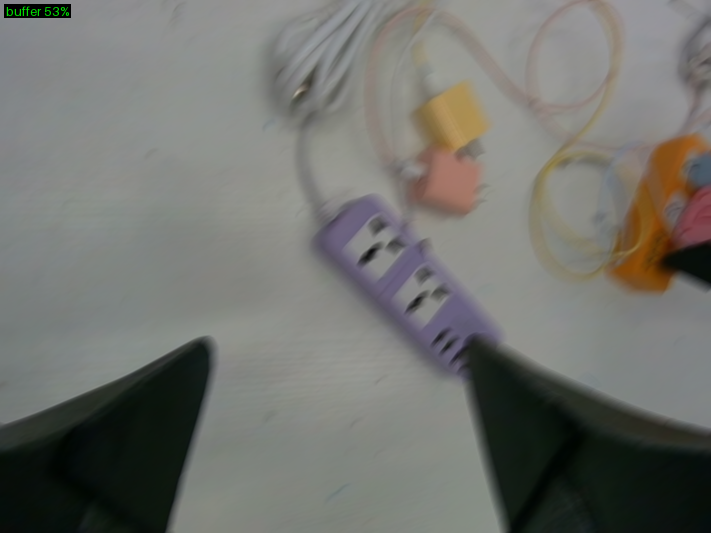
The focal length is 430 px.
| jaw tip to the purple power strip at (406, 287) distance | 6.3in |
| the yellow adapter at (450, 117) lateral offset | right: 2.9in |
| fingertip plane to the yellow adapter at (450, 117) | 8.5in |
